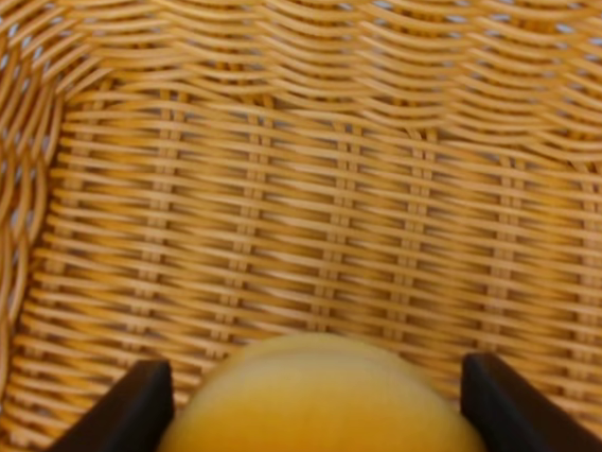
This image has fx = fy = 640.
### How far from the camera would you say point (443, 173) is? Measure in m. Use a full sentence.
The depth of point (443, 173) is 0.193 meters.

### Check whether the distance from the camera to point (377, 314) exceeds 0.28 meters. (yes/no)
No.

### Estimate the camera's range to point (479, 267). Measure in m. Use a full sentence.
Relative to the camera, point (479, 267) sits at a depth of 0.193 meters.

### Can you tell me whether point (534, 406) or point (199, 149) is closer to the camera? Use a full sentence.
Of point (534, 406) and point (199, 149), the camera is closer to point (534, 406).

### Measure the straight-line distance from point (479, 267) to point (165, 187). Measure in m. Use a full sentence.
Point (165, 187) lies at a distance from point (479, 267) of about 0.097 meters.

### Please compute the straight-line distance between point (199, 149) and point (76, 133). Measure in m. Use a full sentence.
The real-world distance between point (199, 149) and point (76, 133) is approximately 0.036 meters.

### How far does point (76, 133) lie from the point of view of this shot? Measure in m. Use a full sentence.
Seen from the camera, point (76, 133) lies at a depth of 0.192 meters.

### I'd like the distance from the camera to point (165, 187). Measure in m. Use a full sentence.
The camera is separated from point (165, 187) by 0.192 meters.

